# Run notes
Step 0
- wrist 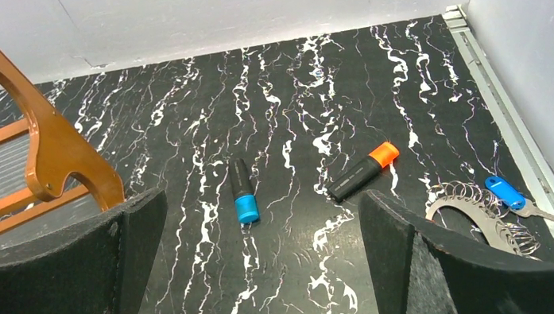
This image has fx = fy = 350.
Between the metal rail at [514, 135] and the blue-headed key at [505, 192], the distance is 9.8 cm.
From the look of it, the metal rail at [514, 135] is 44.3 cm from the camera.
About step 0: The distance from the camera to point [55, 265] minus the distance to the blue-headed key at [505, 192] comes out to -31.7 cm.
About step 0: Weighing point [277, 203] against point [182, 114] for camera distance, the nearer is point [277, 203].
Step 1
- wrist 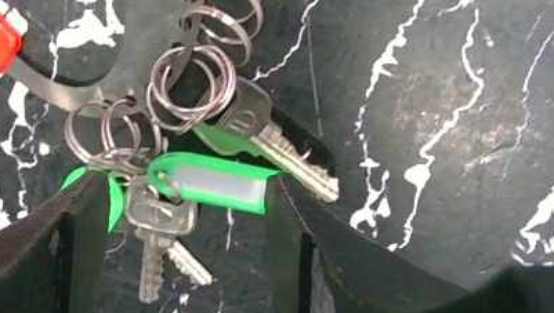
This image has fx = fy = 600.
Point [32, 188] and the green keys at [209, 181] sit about 6.8 cm from each other.
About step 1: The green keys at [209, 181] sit 18.5 cm from the camera.
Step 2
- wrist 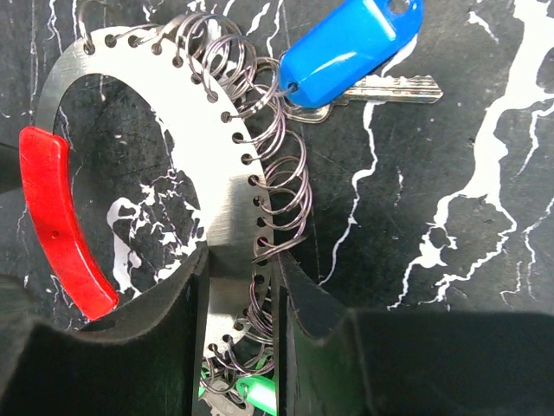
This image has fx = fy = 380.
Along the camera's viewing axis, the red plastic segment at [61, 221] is 14.0 cm out.
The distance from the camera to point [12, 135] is 18.6 cm.
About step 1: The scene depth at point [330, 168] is 19.2 cm.
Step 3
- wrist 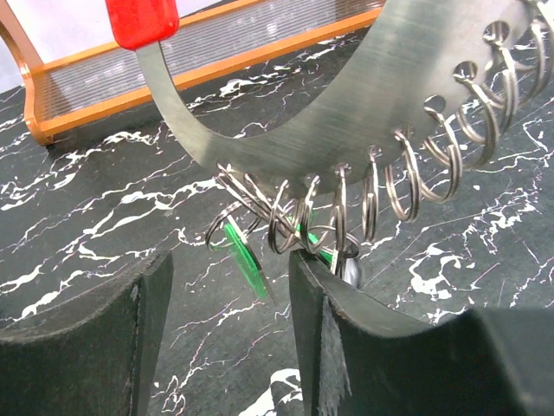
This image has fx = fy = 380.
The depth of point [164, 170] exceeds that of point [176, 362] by 12.7 cm.
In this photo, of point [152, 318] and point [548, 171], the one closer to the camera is point [152, 318].
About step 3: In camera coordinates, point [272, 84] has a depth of 44.1 cm.
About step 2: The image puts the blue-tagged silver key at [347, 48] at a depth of 11.5 cm.
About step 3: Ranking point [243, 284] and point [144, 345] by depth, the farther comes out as point [243, 284].
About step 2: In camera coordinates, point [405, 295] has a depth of 13.9 cm.
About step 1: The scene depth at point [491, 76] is 17.6 cm.
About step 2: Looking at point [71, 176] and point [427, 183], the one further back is point [71, 176].
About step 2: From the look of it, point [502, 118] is 11.4 cm from the camera.
